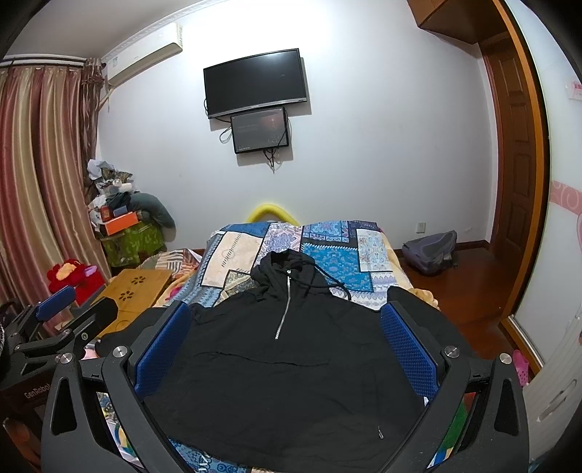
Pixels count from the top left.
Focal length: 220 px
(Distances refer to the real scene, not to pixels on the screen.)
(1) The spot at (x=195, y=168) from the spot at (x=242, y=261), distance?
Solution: 3.8 feet
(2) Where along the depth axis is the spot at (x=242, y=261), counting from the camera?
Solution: 2.7 feet
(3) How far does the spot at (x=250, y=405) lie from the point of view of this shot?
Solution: 0.9 feet
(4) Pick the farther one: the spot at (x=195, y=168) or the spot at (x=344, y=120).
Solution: the spot at (x=195, y=168)
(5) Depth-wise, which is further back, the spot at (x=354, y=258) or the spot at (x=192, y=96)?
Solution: the spot at (x=192, y=96)
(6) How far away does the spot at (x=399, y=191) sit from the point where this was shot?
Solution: 5.1 feet
